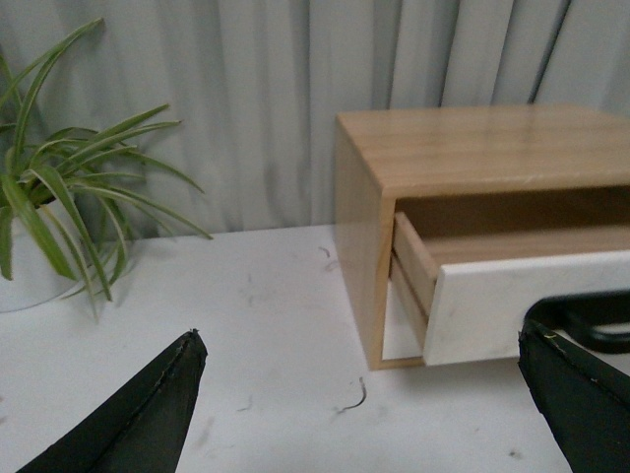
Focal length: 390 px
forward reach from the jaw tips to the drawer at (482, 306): 4.3 inches.
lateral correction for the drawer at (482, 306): Right.
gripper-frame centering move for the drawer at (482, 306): Right 3.7 inches, down 3.3 inches.
